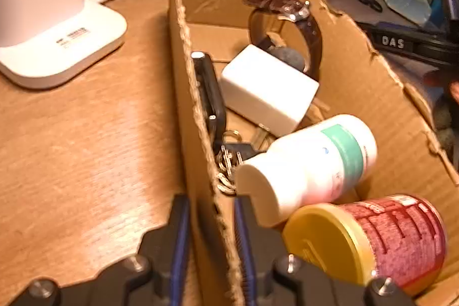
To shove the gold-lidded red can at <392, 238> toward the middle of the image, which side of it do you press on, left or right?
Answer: Right
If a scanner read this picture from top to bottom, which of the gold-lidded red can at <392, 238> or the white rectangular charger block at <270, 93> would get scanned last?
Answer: The gold-lidded red can
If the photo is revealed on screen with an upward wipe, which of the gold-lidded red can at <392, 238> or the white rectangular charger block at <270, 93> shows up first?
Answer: The gold-lidded red can
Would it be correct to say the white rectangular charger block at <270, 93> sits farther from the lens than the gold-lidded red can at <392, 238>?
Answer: Yes
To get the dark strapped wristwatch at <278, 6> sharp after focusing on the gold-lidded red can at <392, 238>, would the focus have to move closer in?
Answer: No
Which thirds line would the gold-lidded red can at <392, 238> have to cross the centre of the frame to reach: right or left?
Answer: Left
